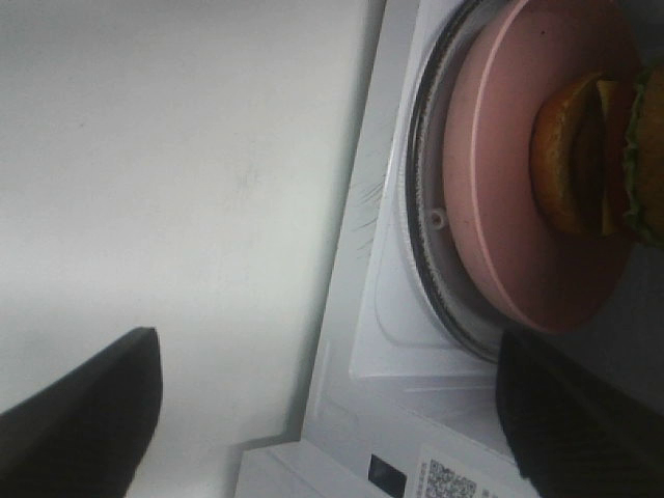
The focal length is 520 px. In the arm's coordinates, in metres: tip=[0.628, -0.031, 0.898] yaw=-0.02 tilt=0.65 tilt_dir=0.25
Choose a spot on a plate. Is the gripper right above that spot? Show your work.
Plate: pixel (508, 187)
Where the gripper would land: (133, 244)
Error right in the picture ≈ 0.211 m
Error up in the picture ≈ 0.018 m
Picture right, in the arm's axes = (cos(yaw), sin(yaw)) = (cos(-0.02), sin(-0.02)) = (1.000, -0.020)
Picture up, in the arm's axes = (-sin(yaw), cos(yaw)) = (0.020, 1.000)
Move = error right * picture right + error up * picture up = 0.211 * (1.000, -0.020) + 0.018 * (0.020, 1.000) = (0.211, 0.014) m
Target = tip + move = (0.628, -0.031) + (0.211, 0.014) = (0.839, -0.017) m
Length of the move = sqrt(0.211^2 + 0.014^2) = 0.211 m
Lined up (within 0.02 m)? 0.211 >= 0.02, so no
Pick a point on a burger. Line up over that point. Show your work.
Burger: pixel (597, 156)
Where the gripper would land: (133, 244)
Error right in the picture ≈ 0.245 m
Error up in the picture ≈ 0.038 m
Picture right, in the arm's axes = (cos(yaw), sin(yaw)) = (cos(-0.02), sin(-0.02)) = (1.000, -0.020)
Picture up, in the arm's axes = (-sin(yaw), cos(yaw)) = (0.020, 1.000)
Move = error right * picture right + error up * picture up = 0.245 * (1.000, -0.020) + 0.038 * (0.020, 1.000) = (0.246, 0.033) m
Target = tip + move = (0.628, -0.031) + (0.246, 0.033) = (0.874, 0.002) m
Length of the move = sqrt(0.246^2 + 0.033^2) = 0.248 m
Lined up already (within 0.02 m)? 0.248 >= 0.02, so no
